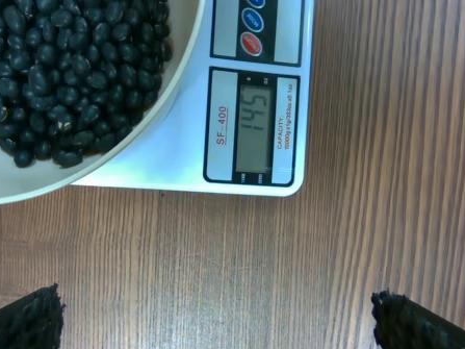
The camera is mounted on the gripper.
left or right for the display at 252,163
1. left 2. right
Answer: 2
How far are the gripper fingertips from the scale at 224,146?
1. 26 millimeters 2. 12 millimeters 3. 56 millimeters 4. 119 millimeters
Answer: 4
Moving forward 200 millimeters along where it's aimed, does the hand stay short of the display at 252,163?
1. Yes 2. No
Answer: 2
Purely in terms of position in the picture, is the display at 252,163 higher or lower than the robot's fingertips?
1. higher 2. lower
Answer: 1
